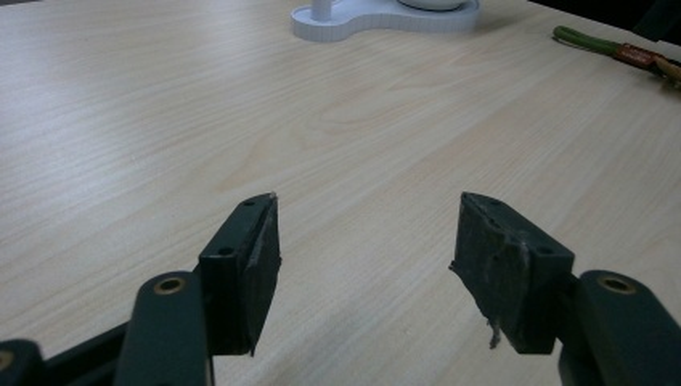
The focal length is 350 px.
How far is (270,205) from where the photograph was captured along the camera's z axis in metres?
0.095

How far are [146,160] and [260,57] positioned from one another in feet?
0.486

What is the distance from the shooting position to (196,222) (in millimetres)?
167

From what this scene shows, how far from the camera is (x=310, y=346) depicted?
0.131 metres

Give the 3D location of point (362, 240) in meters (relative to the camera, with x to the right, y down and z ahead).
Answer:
(0.010, 0.023, 0.168)

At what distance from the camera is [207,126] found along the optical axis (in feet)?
0.731

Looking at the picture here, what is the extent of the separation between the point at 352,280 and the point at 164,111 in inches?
6.80

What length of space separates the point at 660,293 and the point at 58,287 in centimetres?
26.3

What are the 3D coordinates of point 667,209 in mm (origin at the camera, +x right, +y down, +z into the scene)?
(192, 10, 203)

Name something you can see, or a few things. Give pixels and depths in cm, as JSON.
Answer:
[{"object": "strap", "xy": [593, 44], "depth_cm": 36.9}]

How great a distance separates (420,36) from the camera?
36.3cm

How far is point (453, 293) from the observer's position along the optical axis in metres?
0.152

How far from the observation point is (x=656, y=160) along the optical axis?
0.238 metres

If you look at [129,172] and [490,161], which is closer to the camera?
[129,172]

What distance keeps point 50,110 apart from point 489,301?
0.273m

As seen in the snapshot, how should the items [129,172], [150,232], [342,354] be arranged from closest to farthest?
[342,354], [150,232], [129,172]

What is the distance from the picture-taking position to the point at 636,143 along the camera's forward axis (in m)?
0.250

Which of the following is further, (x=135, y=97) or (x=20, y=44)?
(x=20, y=44)
